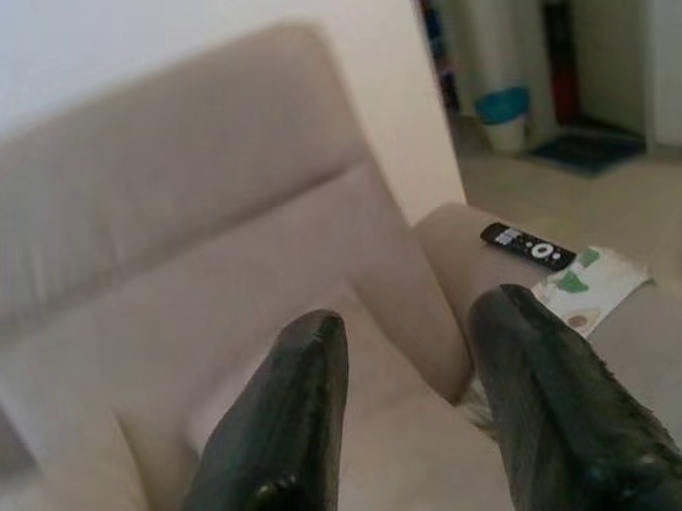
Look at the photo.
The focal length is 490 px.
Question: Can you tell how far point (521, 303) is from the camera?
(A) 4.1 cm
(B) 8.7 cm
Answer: B

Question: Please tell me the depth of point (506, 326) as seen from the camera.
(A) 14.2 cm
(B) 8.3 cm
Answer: B

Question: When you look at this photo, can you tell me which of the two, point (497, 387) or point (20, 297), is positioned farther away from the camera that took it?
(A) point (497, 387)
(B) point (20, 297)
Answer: B

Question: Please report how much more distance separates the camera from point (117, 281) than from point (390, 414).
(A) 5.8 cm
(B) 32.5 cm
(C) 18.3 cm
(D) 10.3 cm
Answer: D

